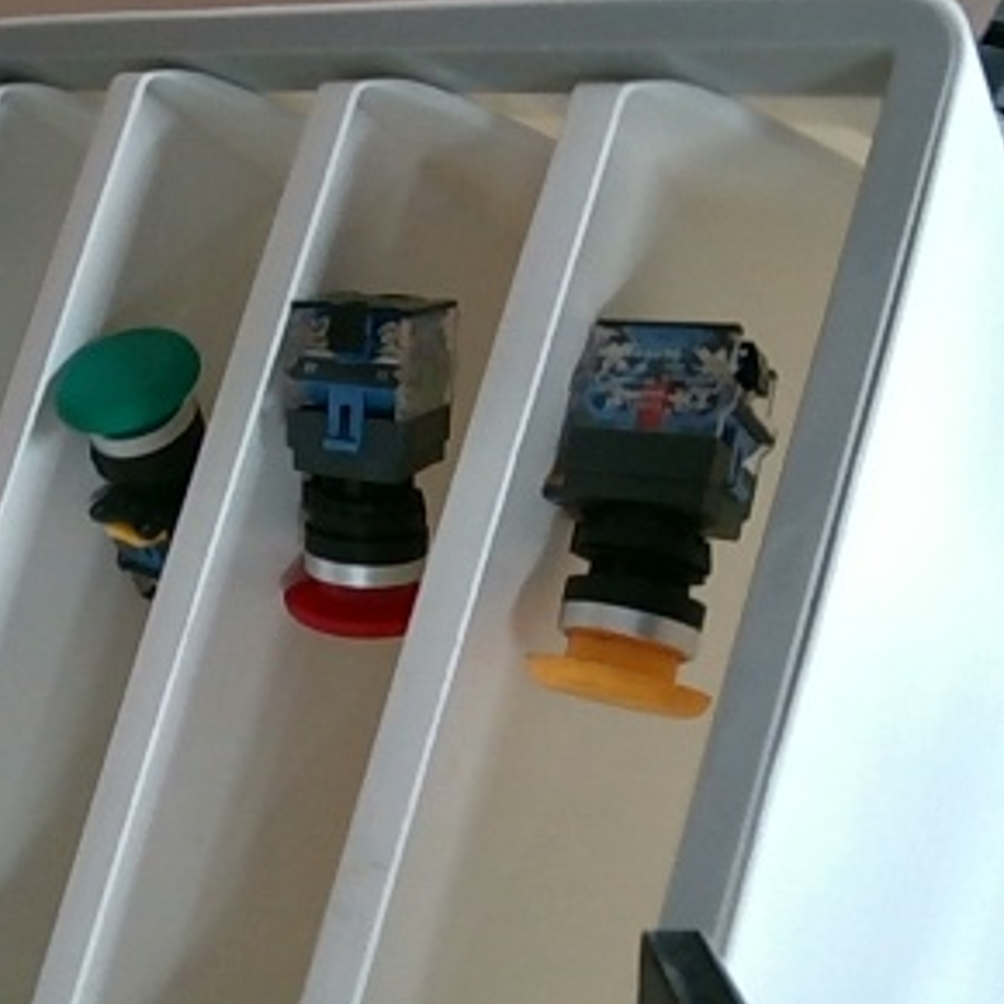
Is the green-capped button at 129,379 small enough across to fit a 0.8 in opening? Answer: no
